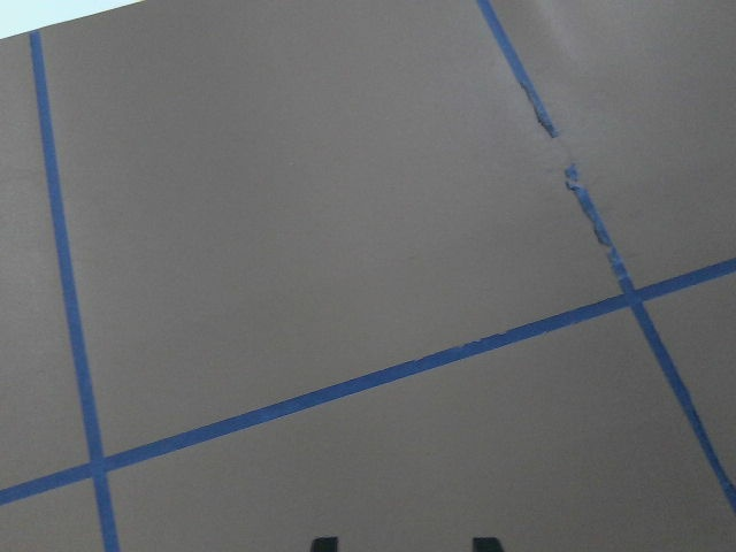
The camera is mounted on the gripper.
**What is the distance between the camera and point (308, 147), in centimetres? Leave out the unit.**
43.8

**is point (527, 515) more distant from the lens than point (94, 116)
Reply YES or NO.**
NO

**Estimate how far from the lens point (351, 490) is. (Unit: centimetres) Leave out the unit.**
35.7

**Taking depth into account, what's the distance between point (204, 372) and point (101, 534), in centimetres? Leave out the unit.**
12.2

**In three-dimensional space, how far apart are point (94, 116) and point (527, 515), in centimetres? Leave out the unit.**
45.8

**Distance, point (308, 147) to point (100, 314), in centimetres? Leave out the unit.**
20.6

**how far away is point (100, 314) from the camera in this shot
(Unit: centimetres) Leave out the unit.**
40.0

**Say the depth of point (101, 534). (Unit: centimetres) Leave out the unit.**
35.3

